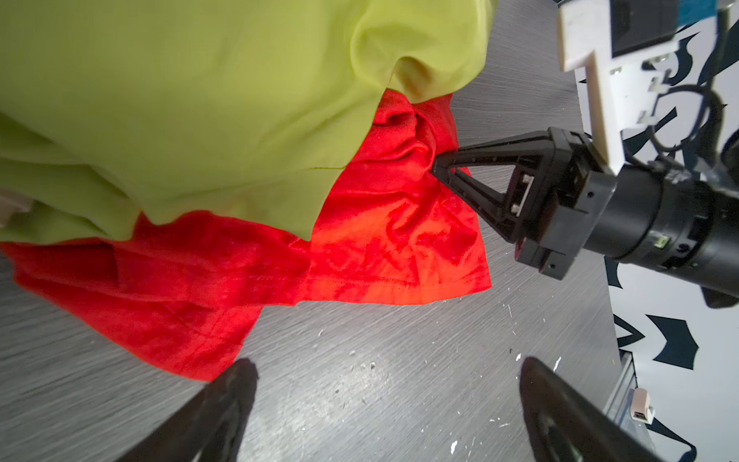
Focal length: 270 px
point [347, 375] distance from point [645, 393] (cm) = 74.3
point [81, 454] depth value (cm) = 13.3
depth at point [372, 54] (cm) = 12.4
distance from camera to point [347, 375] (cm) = 20.8
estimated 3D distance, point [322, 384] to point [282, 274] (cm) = 8.6
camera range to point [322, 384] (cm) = 19.7
